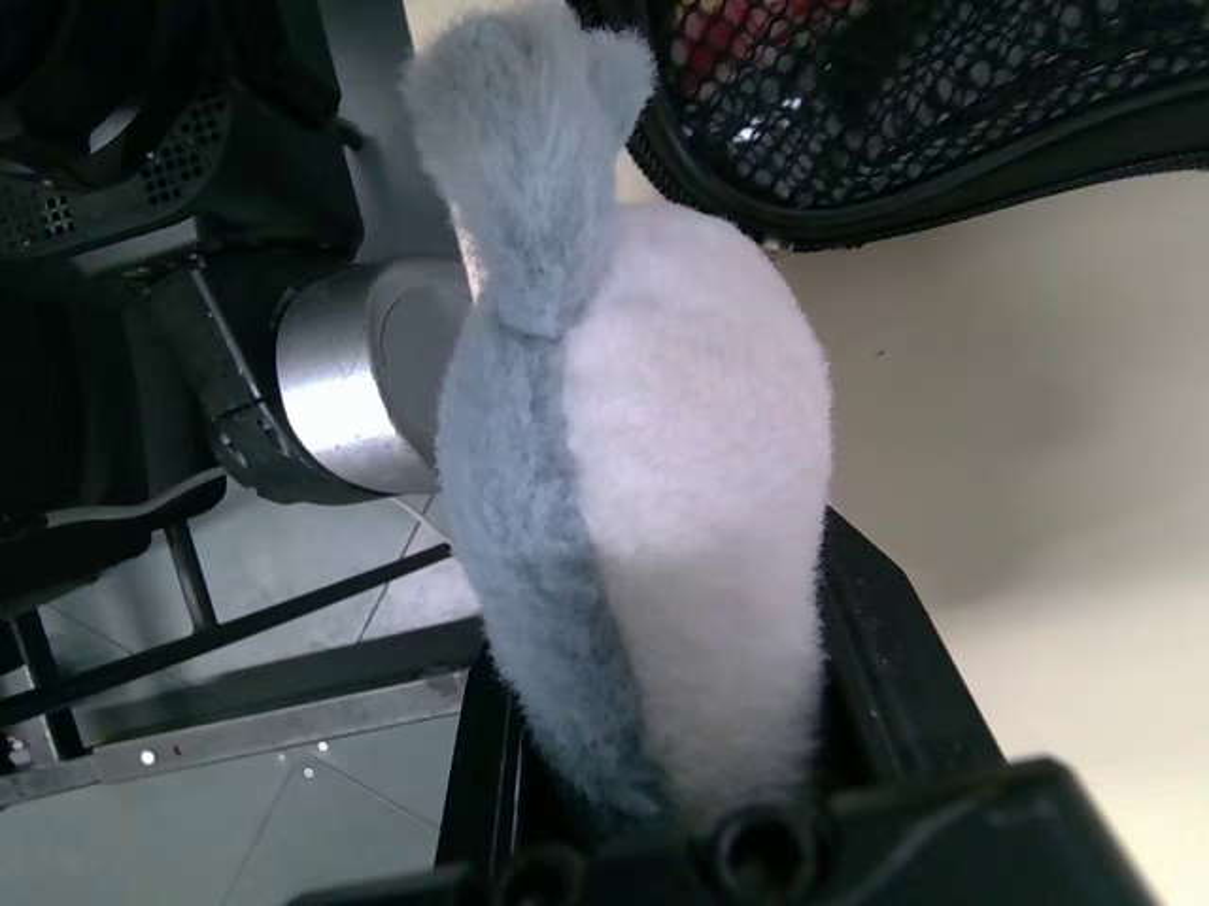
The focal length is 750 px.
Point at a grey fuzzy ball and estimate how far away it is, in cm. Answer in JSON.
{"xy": [624, 474], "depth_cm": 5.7}
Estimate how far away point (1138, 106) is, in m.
0.123
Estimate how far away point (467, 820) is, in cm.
6.2
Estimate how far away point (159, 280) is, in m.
0.244
